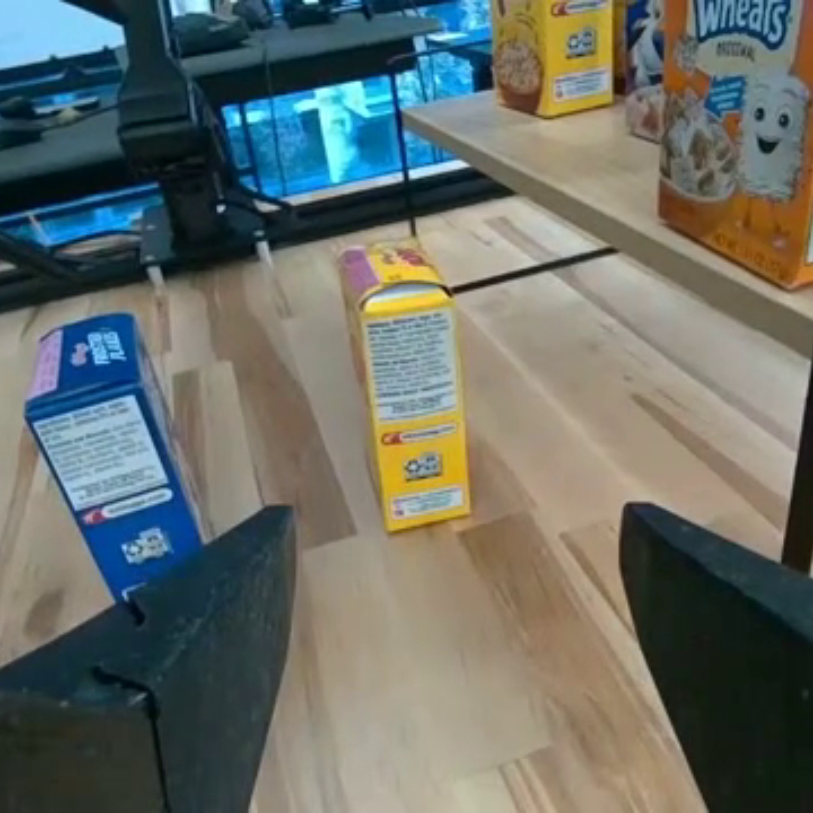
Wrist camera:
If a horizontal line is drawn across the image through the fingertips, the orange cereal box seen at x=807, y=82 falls above it.
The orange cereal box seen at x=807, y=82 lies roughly 6.0in from the fingertips.
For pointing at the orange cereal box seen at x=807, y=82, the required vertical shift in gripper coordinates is up.
